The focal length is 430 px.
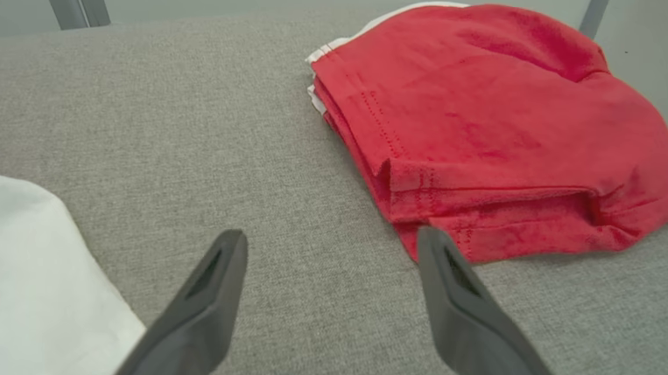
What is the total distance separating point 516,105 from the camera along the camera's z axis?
19.8 centimetres

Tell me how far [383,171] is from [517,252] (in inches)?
2.53

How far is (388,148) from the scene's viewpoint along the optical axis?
19.6 centimetres

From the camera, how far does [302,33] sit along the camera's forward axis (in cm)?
33.5

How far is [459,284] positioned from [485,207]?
9.3cm

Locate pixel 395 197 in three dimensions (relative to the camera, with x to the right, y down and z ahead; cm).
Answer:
(2.5, 0.4, 17.5)

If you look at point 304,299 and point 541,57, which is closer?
point 304,299

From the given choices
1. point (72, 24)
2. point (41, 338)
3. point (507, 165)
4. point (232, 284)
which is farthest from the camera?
point (72, 24)

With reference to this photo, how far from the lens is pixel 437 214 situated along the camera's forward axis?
0.18 m

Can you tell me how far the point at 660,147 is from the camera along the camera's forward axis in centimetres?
19.3

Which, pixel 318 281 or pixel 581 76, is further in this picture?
pixel 581 76

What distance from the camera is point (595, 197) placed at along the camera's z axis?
0.18m

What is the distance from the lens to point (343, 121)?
20.8cm

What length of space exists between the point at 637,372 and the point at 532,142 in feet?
0.31

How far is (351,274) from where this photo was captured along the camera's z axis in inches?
6.73

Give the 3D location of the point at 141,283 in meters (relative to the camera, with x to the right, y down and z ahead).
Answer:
(-0.074, 0.037, 0.160)

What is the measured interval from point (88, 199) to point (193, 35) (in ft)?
0.59

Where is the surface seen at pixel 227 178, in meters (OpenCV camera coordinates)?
(-0.051, -0.004, 0.204)

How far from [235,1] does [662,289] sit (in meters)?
0.65

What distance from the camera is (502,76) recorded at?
208mm

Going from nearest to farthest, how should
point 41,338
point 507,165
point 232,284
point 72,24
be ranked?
point 232,284 → point 41,338 → point 507,165 → point 72,24

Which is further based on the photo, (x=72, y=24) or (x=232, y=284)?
(x=72, y=24)

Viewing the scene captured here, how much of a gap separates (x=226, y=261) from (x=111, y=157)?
0.483ft
